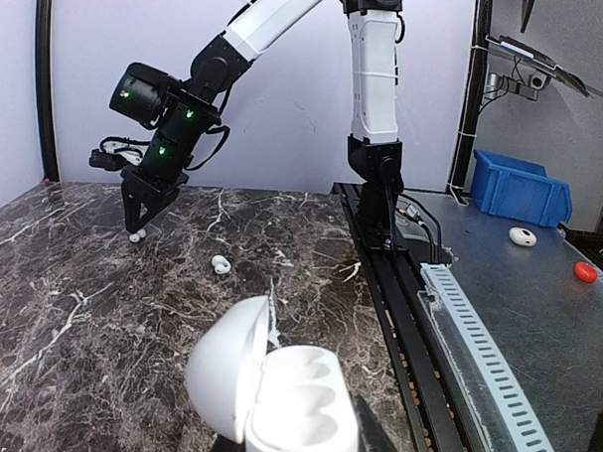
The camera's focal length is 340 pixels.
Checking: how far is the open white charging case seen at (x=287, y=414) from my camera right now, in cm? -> 7 cm.
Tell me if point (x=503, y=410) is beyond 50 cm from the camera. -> No.
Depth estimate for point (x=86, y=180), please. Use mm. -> 750 mm.
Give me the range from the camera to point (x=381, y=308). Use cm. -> 37 cm.
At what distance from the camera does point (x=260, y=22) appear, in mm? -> 353 mm.
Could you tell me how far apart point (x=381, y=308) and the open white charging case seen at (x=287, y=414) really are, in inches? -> 13 in.
